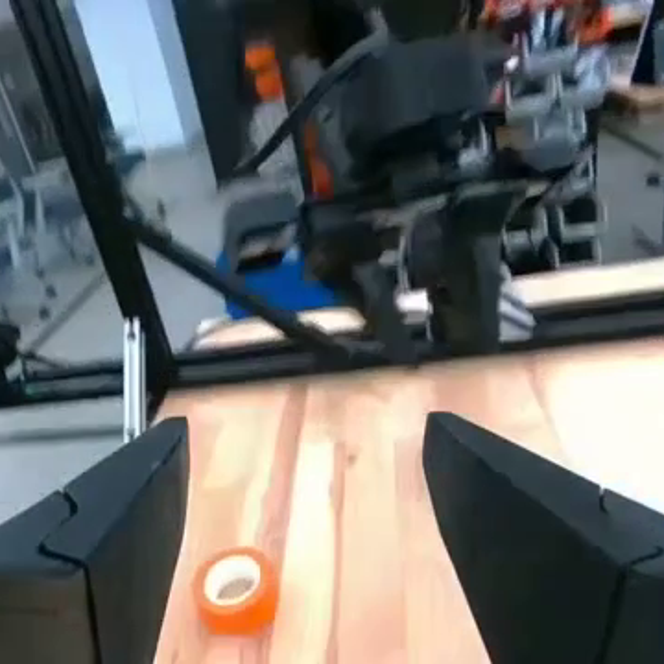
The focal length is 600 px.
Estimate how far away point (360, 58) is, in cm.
28.0
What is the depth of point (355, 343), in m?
0.71
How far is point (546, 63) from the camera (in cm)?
194.7
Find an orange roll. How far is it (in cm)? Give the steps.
Position in the image: (235, 583)
Edges: (194, 592), (277, 592)
Size in pixels = 277 - 194 = 83 px
Physical size ~ 6.2 cm
Distance = focal length * physical size / size in pixels = 600 * 6.2 / 83 = 44.8 cm
